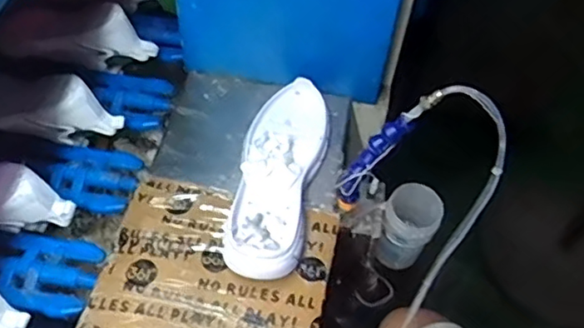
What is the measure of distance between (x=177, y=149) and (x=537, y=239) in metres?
1.14

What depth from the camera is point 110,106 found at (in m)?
0.85

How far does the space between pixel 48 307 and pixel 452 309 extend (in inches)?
41.98

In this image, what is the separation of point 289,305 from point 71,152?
0.38m

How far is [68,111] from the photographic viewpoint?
747mm

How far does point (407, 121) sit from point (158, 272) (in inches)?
12.70

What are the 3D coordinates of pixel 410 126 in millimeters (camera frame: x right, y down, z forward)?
(128, -41, 635)

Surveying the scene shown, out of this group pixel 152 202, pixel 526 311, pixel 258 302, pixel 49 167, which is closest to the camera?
pixel 258 302

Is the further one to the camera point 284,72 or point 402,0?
point 284,72

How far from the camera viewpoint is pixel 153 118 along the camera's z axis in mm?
856

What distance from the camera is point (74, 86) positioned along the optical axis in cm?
74.3

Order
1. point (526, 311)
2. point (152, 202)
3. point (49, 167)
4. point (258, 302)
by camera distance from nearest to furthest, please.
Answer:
1. point (258, 302)
2. point (152, 202)
3. point (49, 167)
4. point (526, 311)

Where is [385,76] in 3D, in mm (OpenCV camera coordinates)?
(130, -122, 817)

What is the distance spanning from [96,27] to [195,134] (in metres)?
0.22

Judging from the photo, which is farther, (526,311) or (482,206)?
(526,311)

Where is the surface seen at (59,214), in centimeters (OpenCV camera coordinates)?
(-27.4, 5.9, 69.1)

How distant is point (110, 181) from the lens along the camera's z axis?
2.514 ft

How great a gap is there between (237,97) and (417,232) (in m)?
0.31

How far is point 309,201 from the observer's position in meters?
0.73

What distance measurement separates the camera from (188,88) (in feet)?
2.73

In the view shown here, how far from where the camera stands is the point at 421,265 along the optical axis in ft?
3.86

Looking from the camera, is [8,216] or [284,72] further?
[284,72]

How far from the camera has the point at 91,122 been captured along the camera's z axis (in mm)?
767
